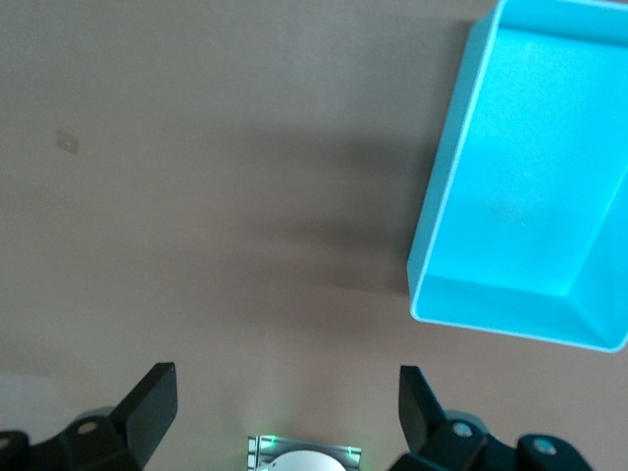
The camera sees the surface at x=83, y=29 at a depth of 43cm.
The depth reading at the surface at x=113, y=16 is 42cm.
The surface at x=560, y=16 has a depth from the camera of 34cm.
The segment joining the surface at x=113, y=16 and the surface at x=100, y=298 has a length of 38cm.
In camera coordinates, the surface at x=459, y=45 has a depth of 41cm.
